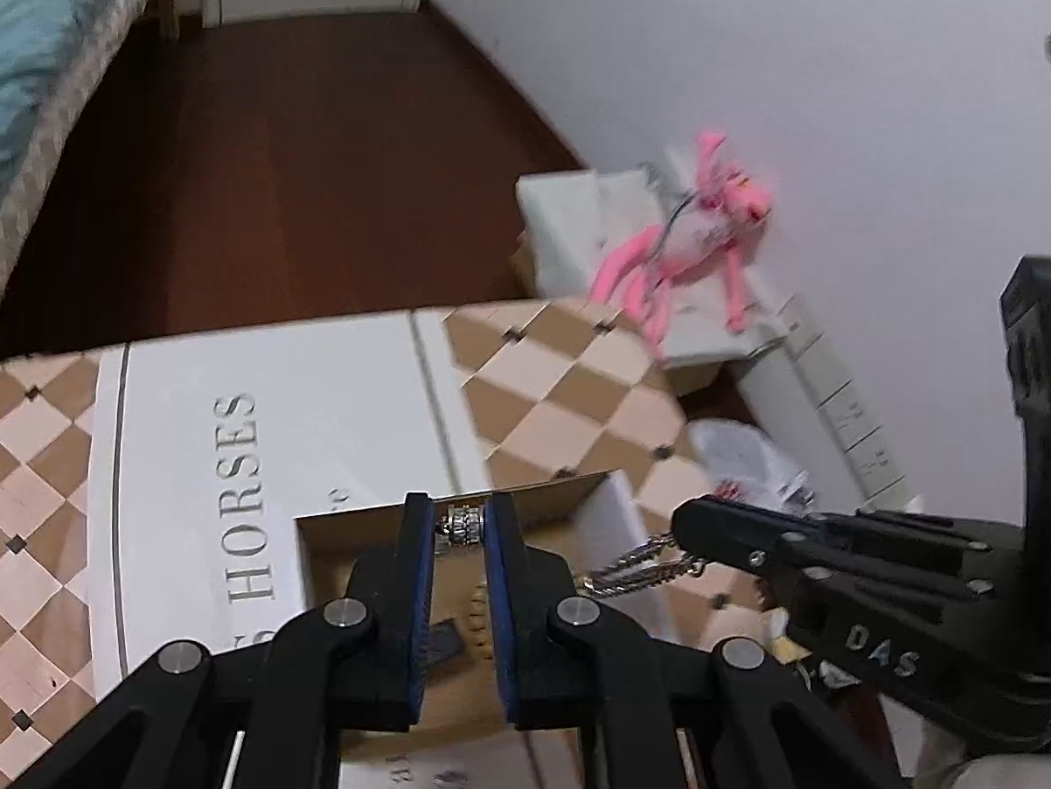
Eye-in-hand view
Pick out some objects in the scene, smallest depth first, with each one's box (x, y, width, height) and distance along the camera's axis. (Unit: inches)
open cardboard box: [296, 471, 383, 286]; 12.2 in
white power strip: [779, 295, 140, 215]; 27.8 in
pink plush toy: [590, 130, 182, 222]; 29.7 in

